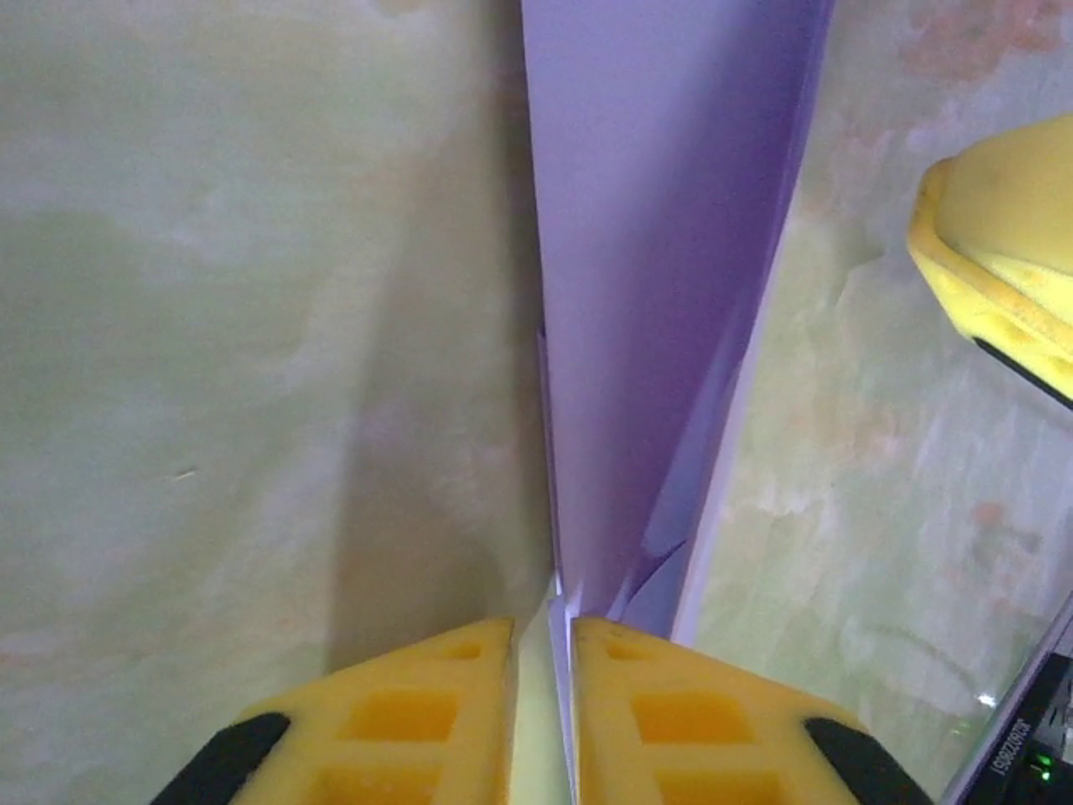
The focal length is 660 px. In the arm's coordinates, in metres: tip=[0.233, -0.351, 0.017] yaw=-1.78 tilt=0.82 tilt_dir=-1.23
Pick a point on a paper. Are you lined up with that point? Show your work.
Paper: at (654, 252)
Spot straight below the gripper: (528, 600)
Offset right in the picture ~ 0.025 m
Offset up in the picture ~ 0.052 m
Picture right, in the arm's axes = (cos(yaw), sin(yaw)) = (cos(-1.78), sin(-1.78)) = (-0.208, -0.978)
Picture up, in the arm's axes = (-sin(yaw), cos(yaw)) = (0.978, -0.208)
Move = offset right * picture right + offset up * picture up = 0.025 * (-0.208, -0.978) + 0.052 * (0.978, -0.208) = (0.046, -0.035) m
New position = tip + move = (0.233, -0.351) + (0.046, -0.035) = (0.279, -0.386) m
Distance to move = sqrt(0.046**2 + (-0.035)**2) = 0.058 m
Lined up (within 0.02 m)? 0.058 >= 0.02, so no
